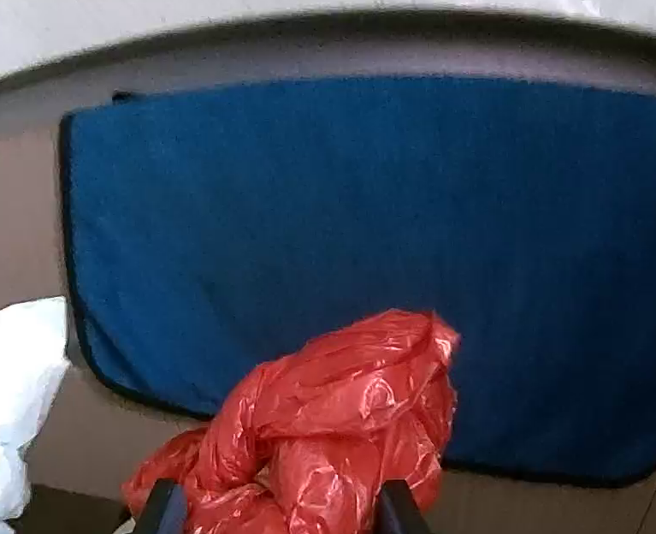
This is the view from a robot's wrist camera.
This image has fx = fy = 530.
Prompt: Tell me the distance between point 86,289 and point 144,71.
Options: 35.1cm | 12.5cm | 58.9cm | 20.9cm
Response: 12.5cm

Prompt: Give me the depth of point 86,189.
Options: 25.8cm | 38.4cm
Response: 25.8cm

Prompt: Give the depth of point 144,71 relative to the camera.
Options: 57.4cm | 37.8cm | 24.9cm
Response: 24.9cm

Prompt: Say which is nearer to the lens: point 44,22 or point 56,180.
Options: point 44,22 | point 56,180
Response: point 44,22

Prompt: Please tell me the depth of point 86,289 as seen from the camera.
Options: 27.5cm | 43.6cm
Response: 27.5cm

Prompt: Depth reading at point 638,530?
Options: 7.8cm | 27.7cm | 14.7cm
Response: 27.7cm

Prompt: Give the depth of point 210,173 relative to the camera.
Options: 24.8cm | 48.8cm
Response: 24.8cm

